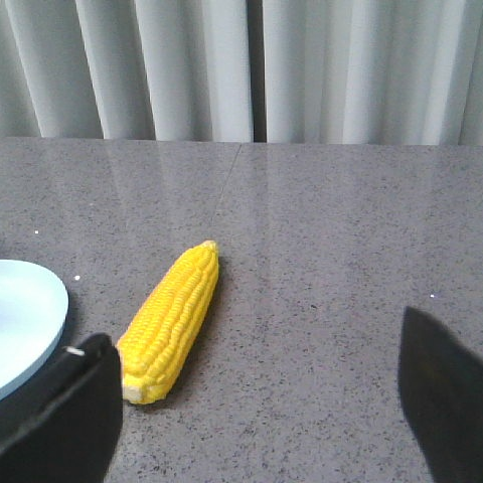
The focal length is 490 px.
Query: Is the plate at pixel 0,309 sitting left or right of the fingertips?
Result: left
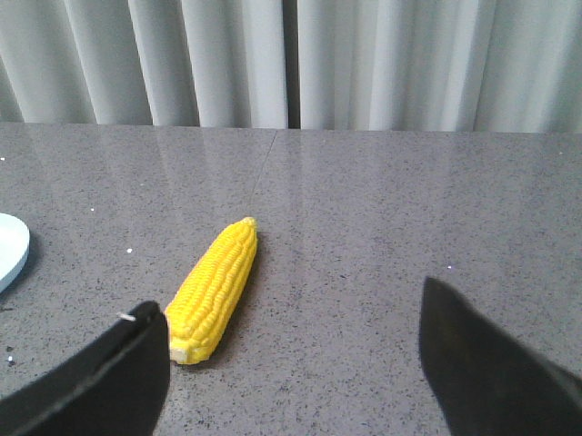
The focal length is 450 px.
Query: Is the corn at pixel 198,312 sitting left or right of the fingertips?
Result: left
